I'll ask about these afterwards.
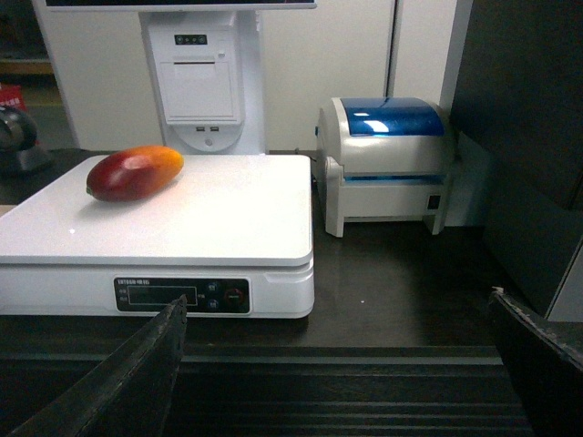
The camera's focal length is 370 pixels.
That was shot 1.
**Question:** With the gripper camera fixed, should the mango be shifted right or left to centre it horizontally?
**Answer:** right

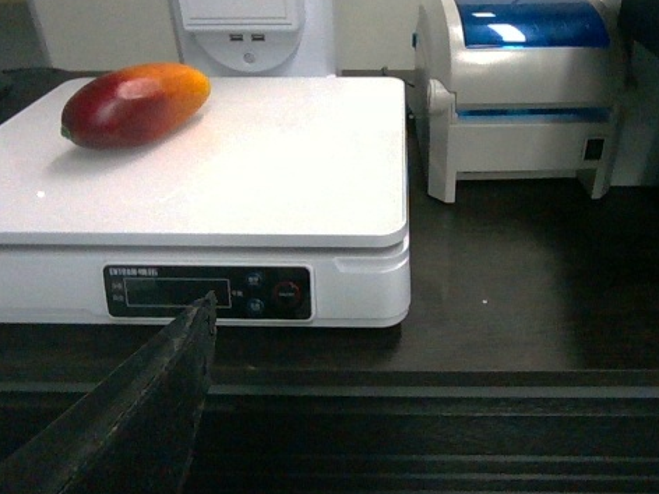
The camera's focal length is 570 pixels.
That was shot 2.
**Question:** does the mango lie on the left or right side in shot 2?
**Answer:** left

